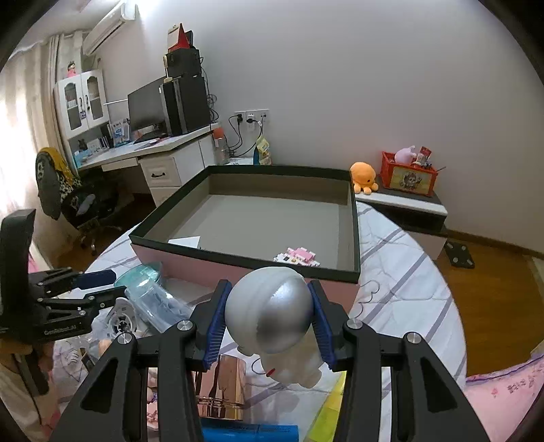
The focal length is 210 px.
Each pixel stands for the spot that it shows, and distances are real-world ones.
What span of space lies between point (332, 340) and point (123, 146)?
2068 mm

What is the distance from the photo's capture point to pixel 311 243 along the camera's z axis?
27.5 cm

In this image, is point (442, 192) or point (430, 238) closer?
point (430, 238)

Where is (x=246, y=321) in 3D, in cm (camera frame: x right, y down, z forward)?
(-0.9, 3.7, 8.3)

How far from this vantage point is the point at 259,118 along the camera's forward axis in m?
1.225

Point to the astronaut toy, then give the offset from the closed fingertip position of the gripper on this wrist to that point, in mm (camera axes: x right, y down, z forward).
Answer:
(272, 316), offset (1, -2, -47)

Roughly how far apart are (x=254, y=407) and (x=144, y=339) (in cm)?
12.0

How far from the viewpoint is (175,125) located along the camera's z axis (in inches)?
41.94

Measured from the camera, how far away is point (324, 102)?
1037 mm

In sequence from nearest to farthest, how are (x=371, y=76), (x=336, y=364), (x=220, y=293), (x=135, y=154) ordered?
(x=336, y=364) < (x=220, y=293) < (x=371, y=76) < (x=135, y=154)

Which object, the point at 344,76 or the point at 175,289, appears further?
the point at 344,76

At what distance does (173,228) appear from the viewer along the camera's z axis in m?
0.320

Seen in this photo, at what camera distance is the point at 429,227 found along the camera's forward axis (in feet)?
2.968

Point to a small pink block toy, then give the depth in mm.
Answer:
[299, 257], 224 mm

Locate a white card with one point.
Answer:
(185, 242)

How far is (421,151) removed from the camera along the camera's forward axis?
972 millimetres

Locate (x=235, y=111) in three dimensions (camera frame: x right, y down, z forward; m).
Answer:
(-0.217, -0.821, 1.239)

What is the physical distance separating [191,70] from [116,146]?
4.292ft

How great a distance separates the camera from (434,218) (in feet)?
2.861

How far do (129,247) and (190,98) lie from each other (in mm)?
1128
